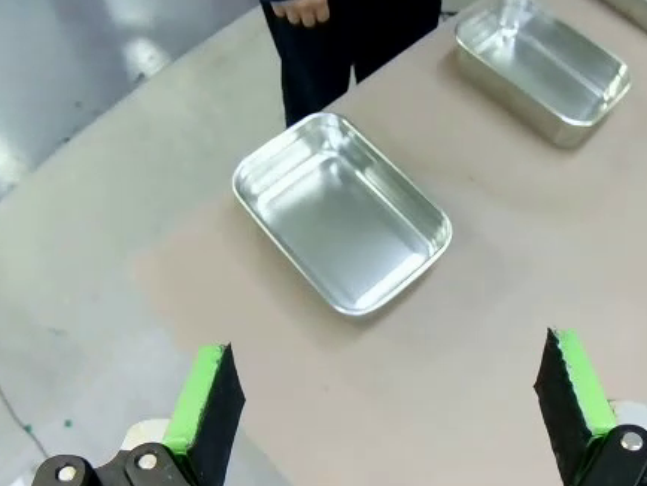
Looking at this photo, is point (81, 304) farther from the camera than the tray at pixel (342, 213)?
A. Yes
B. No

A. Yes

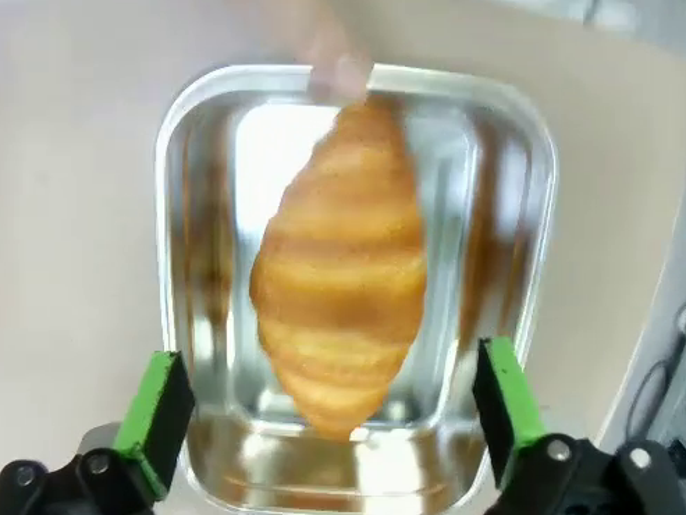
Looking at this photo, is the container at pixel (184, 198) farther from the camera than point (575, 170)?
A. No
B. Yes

A. No

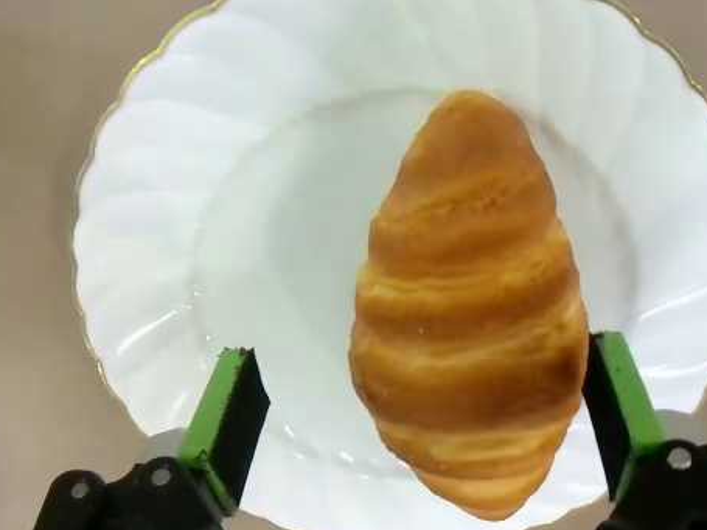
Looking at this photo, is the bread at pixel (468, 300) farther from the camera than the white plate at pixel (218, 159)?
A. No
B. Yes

A. No

